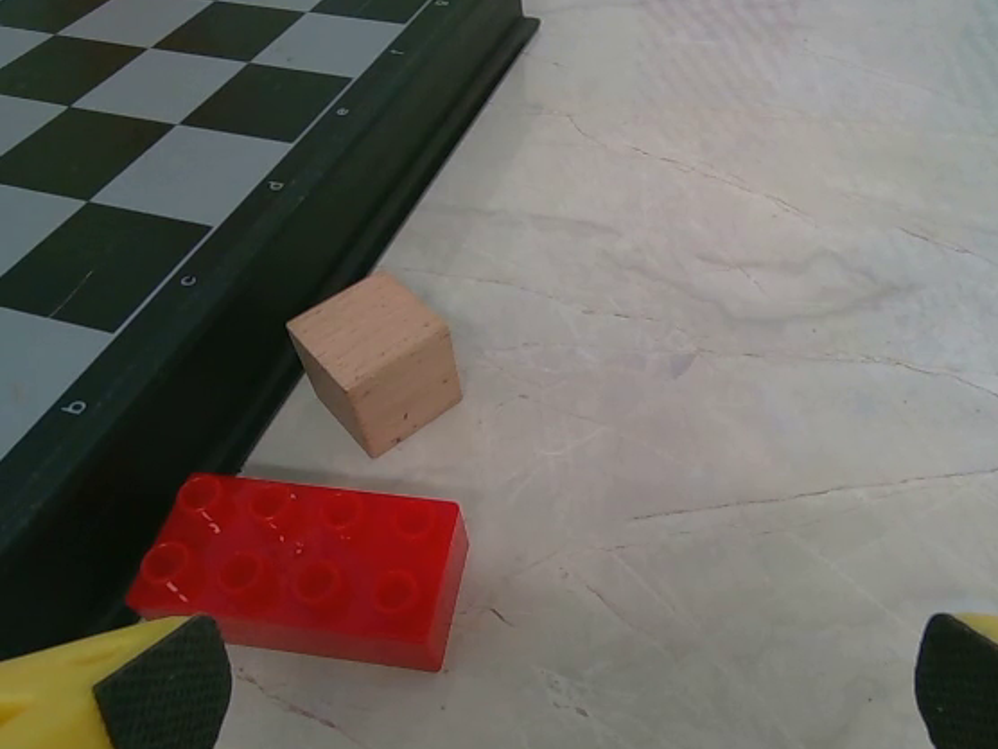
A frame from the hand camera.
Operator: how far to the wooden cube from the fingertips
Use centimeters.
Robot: 9.6 cm.
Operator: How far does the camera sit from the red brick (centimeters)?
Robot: 14.5 cm.
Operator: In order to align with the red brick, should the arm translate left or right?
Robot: Left.
